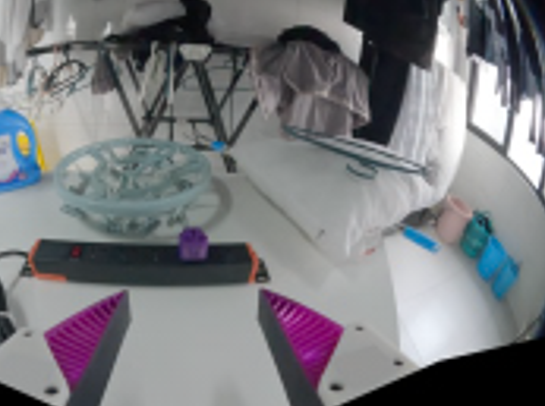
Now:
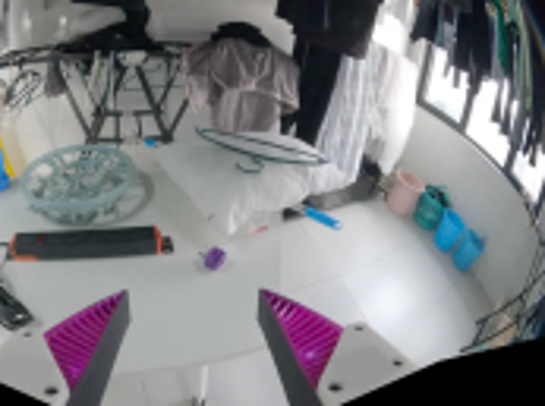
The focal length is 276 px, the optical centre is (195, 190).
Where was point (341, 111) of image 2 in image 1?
[405, 129]
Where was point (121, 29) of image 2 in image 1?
[181, 23]
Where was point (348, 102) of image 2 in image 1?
[411, 119]
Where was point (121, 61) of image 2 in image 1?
[183, 54]
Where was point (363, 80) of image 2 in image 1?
[425, 95]
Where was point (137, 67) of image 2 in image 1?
[198, 65]
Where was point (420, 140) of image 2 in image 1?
[467, 163]
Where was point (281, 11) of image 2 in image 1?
[349, 16]
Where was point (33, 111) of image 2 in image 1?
[75, 110]
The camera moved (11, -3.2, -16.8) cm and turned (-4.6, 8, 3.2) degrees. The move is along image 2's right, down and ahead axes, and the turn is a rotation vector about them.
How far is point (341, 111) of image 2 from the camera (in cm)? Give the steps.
Match in image 1: (405, 129)
Lens distortion: too large to triangulate
Estimated depth ≈ 155.2 cm
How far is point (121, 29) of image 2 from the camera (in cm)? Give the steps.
Match in image 1: (181, 23)
Lens distortion: too large to triangulate
Estimated depth ≈ 117.5 cm
